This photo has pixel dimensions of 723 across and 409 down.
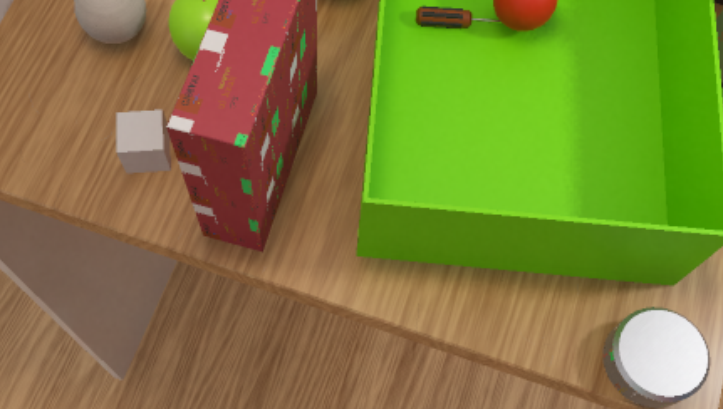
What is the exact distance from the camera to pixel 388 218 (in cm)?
68.4

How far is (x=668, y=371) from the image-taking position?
0.70m

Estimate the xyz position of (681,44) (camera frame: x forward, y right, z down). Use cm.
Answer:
(81.4, 31.0, -15.4)

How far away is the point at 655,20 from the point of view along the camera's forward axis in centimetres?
89.5

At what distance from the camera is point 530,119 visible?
83.6 cm

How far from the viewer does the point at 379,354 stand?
1664 mm

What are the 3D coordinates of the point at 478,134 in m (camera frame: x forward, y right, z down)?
(0.826, 0.117, -0.069)

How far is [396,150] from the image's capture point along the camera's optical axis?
814 mm

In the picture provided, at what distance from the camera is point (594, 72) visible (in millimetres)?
864

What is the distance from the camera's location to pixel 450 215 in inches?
26.32

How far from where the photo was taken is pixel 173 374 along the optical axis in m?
1.62

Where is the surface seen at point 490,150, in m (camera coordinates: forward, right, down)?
(0.819, 0.128, -0.053)
